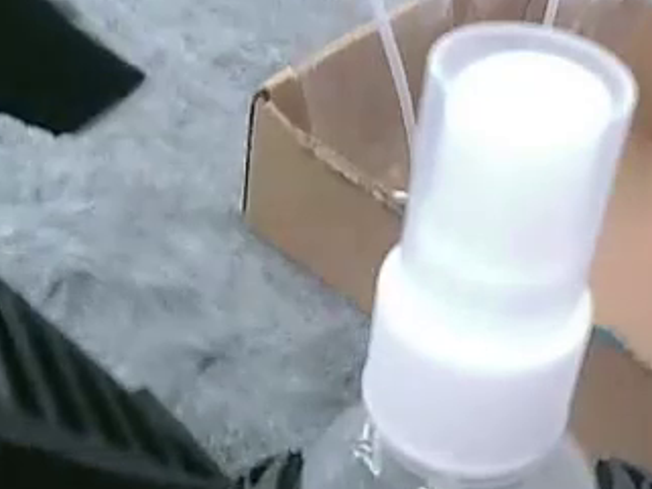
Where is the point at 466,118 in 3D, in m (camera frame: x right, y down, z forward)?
(0.012, -0.011, 0.079)

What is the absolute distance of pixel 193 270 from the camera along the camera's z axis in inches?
12.15

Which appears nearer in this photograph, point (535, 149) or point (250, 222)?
point (535, 149)

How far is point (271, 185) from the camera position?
30.3 cm

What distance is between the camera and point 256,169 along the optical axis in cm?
30.3

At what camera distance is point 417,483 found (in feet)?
0.348

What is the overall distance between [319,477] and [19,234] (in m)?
0.213

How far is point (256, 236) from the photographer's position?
322 millimetres

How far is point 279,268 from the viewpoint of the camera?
31.3 centimetres

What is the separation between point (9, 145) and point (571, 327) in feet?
0.907

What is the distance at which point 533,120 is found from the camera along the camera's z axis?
0.260 ft

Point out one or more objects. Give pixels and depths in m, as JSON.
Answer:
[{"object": "topped bottle", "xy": [490, 214], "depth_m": 0.083}]

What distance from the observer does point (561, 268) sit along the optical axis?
0.284ft

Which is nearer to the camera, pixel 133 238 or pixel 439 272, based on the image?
pixel 439 272

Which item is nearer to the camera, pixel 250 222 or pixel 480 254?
pixel 480 254

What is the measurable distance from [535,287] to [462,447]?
0.023 meters

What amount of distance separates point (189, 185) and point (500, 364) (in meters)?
0.253

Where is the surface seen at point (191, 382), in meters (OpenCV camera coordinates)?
(-0.039, 0.041, 0.280)
